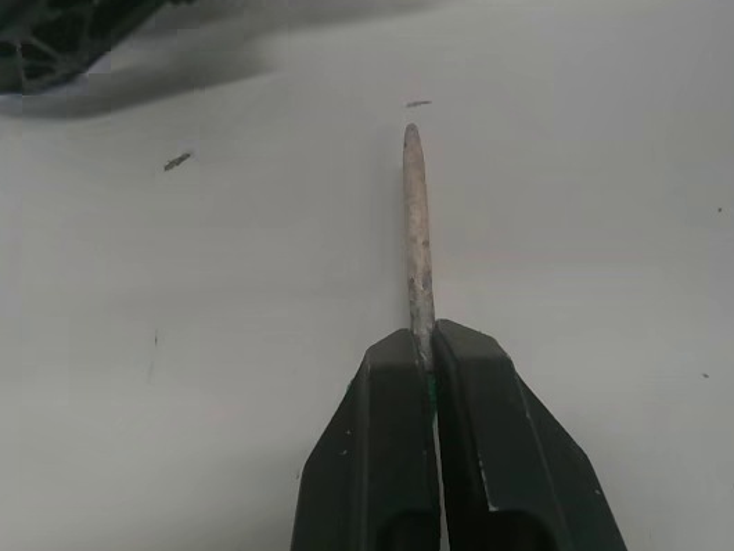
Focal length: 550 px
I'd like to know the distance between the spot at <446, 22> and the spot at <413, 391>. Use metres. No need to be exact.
0.11 m
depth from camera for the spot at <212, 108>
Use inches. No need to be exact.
5 in
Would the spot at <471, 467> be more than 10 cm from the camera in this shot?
no
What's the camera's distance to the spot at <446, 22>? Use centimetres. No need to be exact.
14 cm
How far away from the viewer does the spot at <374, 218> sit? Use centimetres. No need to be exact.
12 cm
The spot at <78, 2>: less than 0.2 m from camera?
yes
